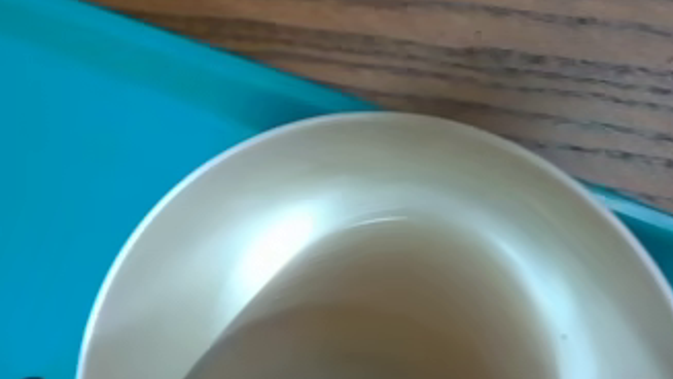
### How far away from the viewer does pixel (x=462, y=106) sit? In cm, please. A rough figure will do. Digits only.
17

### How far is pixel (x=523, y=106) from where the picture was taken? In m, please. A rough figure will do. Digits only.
0.17

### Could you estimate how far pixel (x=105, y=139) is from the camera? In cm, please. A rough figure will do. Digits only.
19

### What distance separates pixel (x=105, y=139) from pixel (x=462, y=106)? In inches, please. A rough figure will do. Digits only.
4

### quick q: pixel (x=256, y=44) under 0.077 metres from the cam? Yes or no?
no

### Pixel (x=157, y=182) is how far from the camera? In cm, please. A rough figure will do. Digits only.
18

